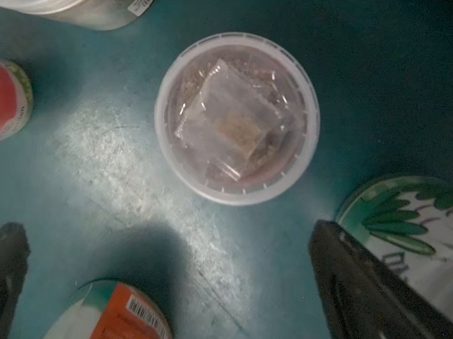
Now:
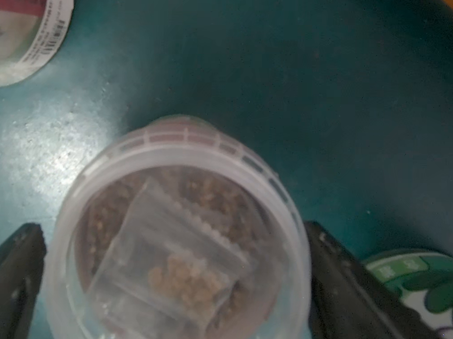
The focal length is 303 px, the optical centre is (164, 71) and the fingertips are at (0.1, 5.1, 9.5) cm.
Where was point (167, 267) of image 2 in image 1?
[227, 118]
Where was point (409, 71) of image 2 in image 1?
[416, 30]
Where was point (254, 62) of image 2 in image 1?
[291, 19]
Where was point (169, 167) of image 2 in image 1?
[234, 48]
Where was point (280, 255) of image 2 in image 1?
[301, 115]
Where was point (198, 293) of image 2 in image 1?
[246, 135]
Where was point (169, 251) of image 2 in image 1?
[230, 106]
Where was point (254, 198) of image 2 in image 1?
[282, 74]
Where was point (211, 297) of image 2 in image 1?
[253, 137]
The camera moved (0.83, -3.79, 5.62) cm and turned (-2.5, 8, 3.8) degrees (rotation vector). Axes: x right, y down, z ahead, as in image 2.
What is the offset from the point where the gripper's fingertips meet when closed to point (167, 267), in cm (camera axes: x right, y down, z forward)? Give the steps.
Same point in image 1: (227, 118)
Lens distortion: small
With the camera's turn undone = (227, 118) rotated by (2.5, -8, -3.8) degrees = (186, 101)
Disparity in y = 101 - 267 = -166 px
Pixels from centre = 101 - 71 = 30 px
Depth = (focal length * move down - pixels from centre * move ahead) / disparity = (303 * (-3.79) - 30 * 5.62) / (-166) = (-1148.37 - 168.6) / (-166) = -1316.97 / (-166) = 7.9 cm
Right of the camera: about 0.1 cm
Down from the camera: about 4.8 cm
Offset = (right, down, depth) - fingertips = (0.1, 4.8, 7.9) - (0.1, 5.1, 9.5) = (0.0, -0.3, -1.6) cm
Between the fingers? yes
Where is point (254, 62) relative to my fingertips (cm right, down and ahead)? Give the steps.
Same point in image 1: (291, 19)
Lens distortion: small, but non-square pixels can throw off triangulation
Depth by eye: about 13.8 cm
Right of the camera = (x - centre x) * depth / focal length = (254 - 164) * 13.8 / 303 = 4.1 cm
Down from the camera = (y - centre y) * depth / focal length = (62 - 71) * 13.8 / 303 = -0.4 cm
Offset = (right, down, depth) - fingertips = (4.1, -0.4, 13.8) - (0.1, 5.1, 9.5) = (4.0, -5.5, 4.3) cm
Between the fingers? no
